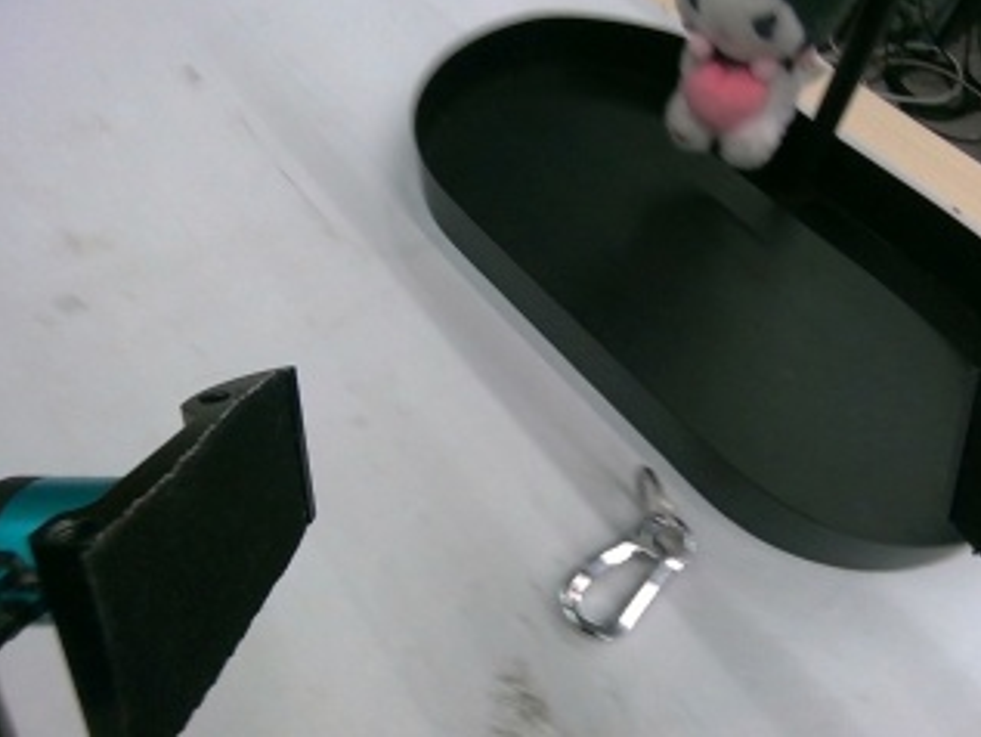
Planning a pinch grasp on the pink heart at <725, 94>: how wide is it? 1.0 inches, roughly.
